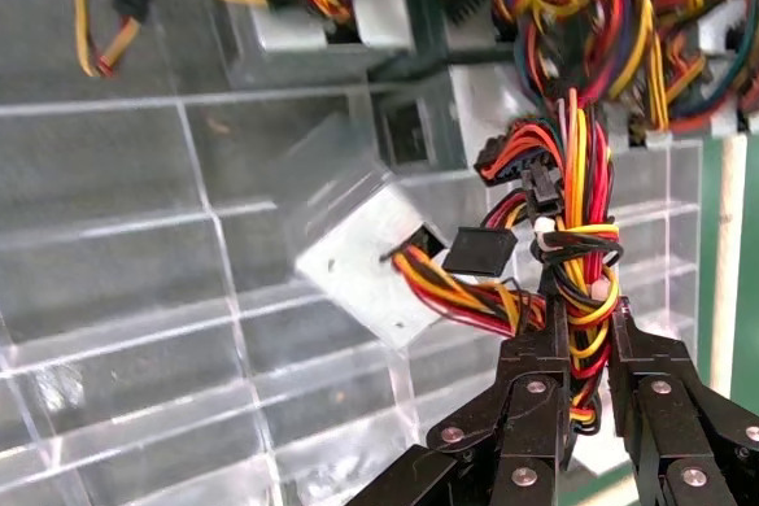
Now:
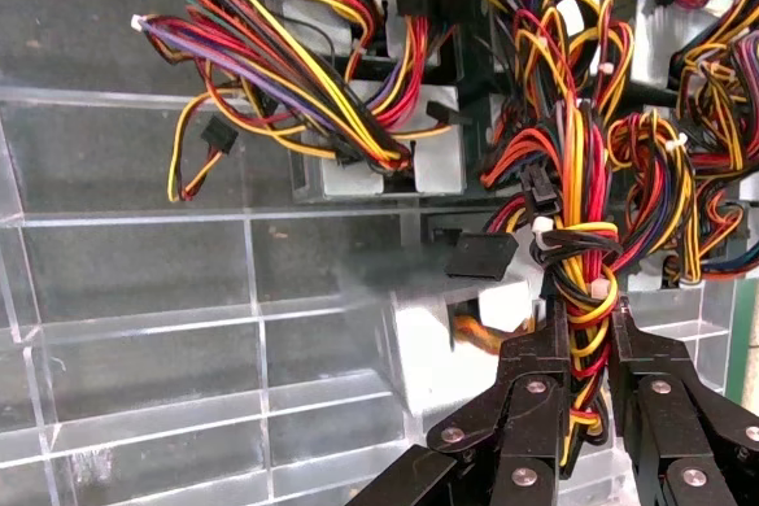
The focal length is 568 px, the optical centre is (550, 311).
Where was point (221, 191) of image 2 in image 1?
[144, 77]
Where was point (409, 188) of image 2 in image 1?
[353, 41]
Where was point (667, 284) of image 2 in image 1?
[634, 144]
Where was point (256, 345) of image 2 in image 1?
[215, 250]
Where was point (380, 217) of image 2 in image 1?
[327, 96]
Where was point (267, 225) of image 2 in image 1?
[204, 115]
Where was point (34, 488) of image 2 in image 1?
[5, 417]
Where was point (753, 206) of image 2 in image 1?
[713, 58]
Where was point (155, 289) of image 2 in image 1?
[92, 195]
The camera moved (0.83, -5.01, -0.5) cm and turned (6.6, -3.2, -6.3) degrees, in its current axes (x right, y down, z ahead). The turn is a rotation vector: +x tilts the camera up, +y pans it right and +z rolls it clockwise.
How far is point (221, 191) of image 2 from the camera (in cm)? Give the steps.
In image 1: (144, 77)
Lens distortion: small
Corrected for the turn = (144, 77) rotated by (-6.6, 3.2, 6.3) degrees = (228, 119)
Parallax in y = 119 − 191 = -72 px
Pixels from centre = 119 − 311 = -192 px
Depth = (focal length × move down − pixels from centre × move ahead) ÷ parallax = (568 × (-5.01) − (-192) × (-0.5)) ÷ (-72) = (-2845.68 − 96) ÷ (-72) = -2941.68 ÷ (-72) = 40.9 cm
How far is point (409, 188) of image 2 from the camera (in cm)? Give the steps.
In image 1: (353, 41)
Lens distortion: small
Corrected for the turn = (353, 41) rotated by (-6.6, 3.2, 6.3) degrees = (421, 104)
Parallax in y = 104 − 188 = -84 px
Pixels from centre = 104 − 311 = -207 px
Depth = (focal length × move down − pixels from centre × move ahead) ÷ parallax = (568 × (-5.01) − (-207) × (-0.5)) ÷ (-84) = (-2845.68 − 103.5) ÷ (-84) = -2949.18 ÷ (-84) = 35.1 cm
